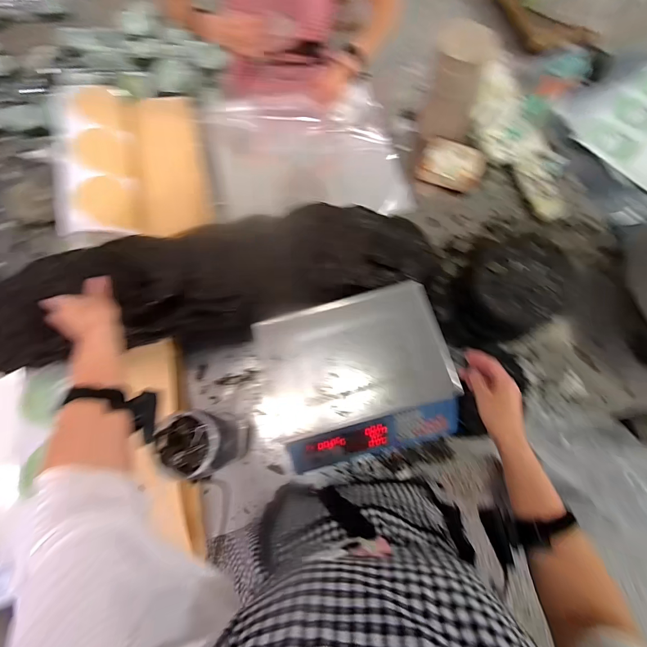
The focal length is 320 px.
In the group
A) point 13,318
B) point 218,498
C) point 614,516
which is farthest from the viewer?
point 614,516

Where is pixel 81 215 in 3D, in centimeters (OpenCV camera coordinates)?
(-58.3, -26.1, 77.9)

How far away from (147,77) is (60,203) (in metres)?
1.294

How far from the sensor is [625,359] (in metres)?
0.872

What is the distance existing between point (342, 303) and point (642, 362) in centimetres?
82.8

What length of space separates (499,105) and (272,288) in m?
0.914

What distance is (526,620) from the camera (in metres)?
0.399

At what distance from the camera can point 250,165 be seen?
1.009 metres

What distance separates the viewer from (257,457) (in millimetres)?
757

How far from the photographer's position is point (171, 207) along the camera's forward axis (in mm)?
893

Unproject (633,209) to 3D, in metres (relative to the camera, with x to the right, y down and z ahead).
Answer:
(1.051, -0.388, 1.098)

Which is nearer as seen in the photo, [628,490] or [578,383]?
[578,383]

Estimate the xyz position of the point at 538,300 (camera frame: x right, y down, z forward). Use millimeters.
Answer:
(453, -48, 681)

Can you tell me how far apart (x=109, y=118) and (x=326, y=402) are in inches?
38.52

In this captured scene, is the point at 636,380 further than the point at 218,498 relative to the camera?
Yes

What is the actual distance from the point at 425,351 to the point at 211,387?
0.499 metres

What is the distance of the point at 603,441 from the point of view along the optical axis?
3.350ft

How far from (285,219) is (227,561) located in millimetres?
695

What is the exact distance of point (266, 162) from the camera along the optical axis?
100.7 cm

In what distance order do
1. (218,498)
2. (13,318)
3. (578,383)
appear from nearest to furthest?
(13,318), (218,498), (578,383)

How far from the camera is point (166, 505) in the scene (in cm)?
63.1

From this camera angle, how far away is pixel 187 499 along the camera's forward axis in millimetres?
665

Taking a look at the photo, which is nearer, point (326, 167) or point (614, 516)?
point (326, 167)
